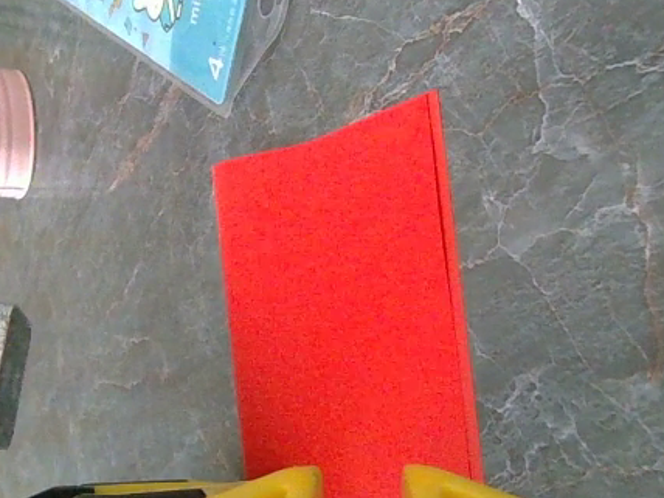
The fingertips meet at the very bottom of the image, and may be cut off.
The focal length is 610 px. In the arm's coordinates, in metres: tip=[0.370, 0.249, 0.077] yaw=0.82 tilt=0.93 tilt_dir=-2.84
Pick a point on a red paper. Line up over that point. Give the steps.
Red paper: pixel (346, 311)
Going straight down, the gripper lands at: (565, 419)
Gap right in the picture ≈ -0.069 m
Gap up in the picture ≈ 0.018 m
Picture right, in the arm's axes = (cos(yaw), sin(yaw)) = (cos(0.82), sin(0.82)) = (0.682, 0.731)
Picture up, in the arm's axes = (-sin(yaw), cos(yaw)) = (-0.731, 0.682)
Move = gap right * picture right + gap up * picture up = -0.069 * (0.682, 0.731) + 0.018 * (-0.731, 0.682) = (-0.060, -0.038) m
Target = tip + move = (0.370, 0.249) + (-0.060, -0.038) = (0.310, 0.211) m
Distance to move = sqrt((-0.060)^2 + (-0.038)^2) = 0.071 m
Lined up before the move (within 0.02 m)? 0.071 >= 0.02, so no
